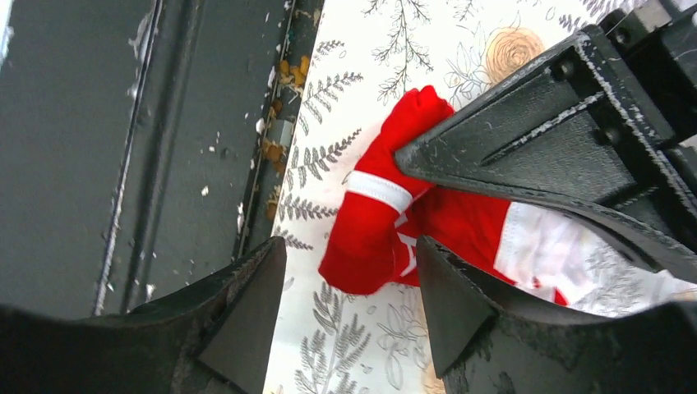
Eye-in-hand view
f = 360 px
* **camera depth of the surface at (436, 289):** 11 cm
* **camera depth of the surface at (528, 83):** 14 cm
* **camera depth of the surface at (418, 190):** 16 cm
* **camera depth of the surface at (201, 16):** 18 cm
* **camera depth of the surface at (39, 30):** 16 cm
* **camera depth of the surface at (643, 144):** 12 cm
